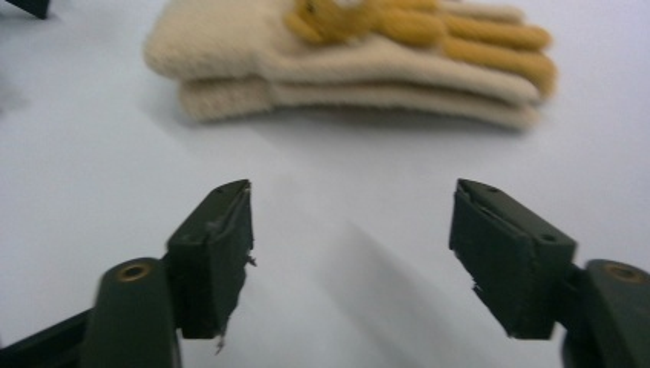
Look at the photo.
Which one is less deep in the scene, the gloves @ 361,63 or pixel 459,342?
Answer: Pixel 459,342
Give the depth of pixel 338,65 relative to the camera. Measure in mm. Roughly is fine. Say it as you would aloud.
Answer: One hundred fifty-two millimetres
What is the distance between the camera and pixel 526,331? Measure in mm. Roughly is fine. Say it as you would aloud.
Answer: Seventy-two millimetres
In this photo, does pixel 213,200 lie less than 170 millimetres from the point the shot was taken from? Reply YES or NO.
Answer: YES
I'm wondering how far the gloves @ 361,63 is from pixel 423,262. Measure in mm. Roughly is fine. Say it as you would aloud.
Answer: Ninety-two millimetres
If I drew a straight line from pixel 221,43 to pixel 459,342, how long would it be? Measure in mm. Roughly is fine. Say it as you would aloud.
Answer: One hundred sixty-one millimetres
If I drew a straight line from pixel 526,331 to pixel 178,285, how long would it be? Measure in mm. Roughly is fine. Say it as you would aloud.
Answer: Seventy-five millimetres
